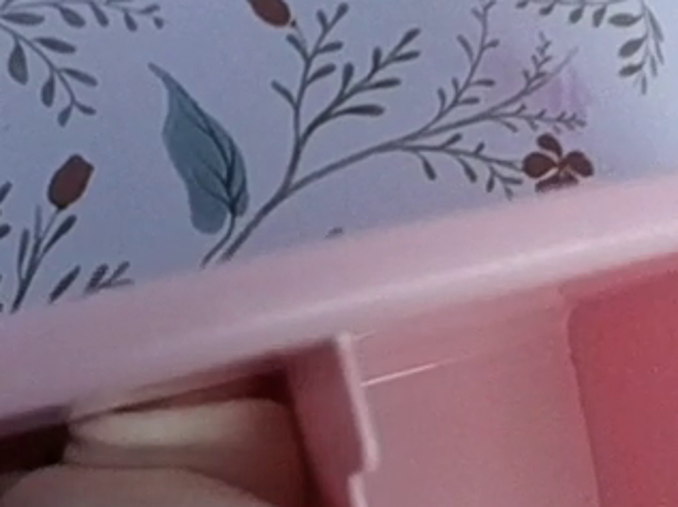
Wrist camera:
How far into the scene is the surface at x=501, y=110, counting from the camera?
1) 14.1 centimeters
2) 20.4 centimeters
1)
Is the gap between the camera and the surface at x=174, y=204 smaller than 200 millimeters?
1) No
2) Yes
2)
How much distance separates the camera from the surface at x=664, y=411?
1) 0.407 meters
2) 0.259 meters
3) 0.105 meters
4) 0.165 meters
3)
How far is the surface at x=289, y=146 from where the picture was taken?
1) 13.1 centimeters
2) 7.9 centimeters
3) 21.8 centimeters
1)
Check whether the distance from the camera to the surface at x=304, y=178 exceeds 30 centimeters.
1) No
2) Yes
1)
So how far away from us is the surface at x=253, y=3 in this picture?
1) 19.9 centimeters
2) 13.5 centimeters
2)
